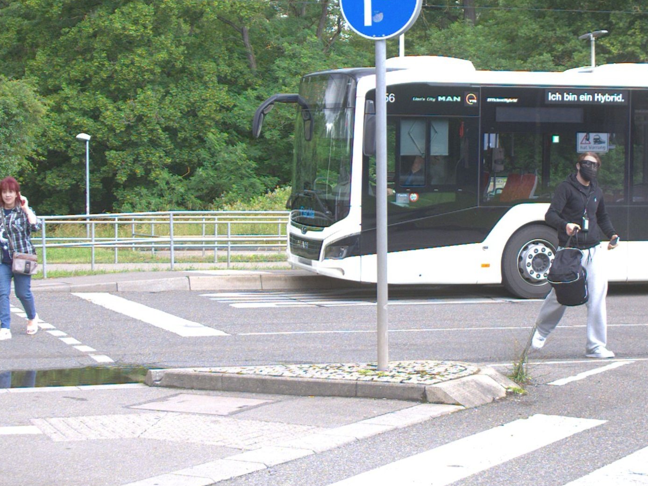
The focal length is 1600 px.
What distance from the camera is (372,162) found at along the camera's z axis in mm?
19506

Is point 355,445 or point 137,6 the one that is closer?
point 355,445

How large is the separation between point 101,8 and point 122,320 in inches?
2114

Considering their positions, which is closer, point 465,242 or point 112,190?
point 465,242

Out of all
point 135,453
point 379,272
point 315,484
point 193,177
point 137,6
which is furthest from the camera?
point 137,6

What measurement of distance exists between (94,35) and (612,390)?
53727 millimetres

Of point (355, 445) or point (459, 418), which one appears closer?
point (355, 445)

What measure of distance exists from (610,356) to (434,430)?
4177 millimetres

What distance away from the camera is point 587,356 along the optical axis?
1404cm

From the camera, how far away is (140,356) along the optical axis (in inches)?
550

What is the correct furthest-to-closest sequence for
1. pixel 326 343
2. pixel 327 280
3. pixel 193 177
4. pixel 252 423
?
1. pixel 193 177
2. pixel 327 280
3. pixel 326 343
4. pixel 252 423

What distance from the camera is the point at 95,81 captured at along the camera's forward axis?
66.7m

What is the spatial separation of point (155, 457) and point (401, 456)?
138cm

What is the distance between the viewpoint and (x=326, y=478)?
8.35 meters

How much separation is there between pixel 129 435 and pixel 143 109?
51588 millimetres

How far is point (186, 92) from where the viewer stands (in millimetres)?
62093

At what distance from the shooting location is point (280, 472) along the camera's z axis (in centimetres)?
846

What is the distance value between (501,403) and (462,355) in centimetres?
323

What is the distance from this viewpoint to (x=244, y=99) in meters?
61.6

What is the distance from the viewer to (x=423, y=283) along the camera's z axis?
1984 cm

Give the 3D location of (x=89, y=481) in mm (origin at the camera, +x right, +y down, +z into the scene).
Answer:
(-1193, 1202, 8117)

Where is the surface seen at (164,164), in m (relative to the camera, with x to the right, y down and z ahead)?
(-6.07, -2.96, 60.70)

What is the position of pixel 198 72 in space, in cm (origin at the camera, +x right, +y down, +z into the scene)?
(-528, -711, 6709)
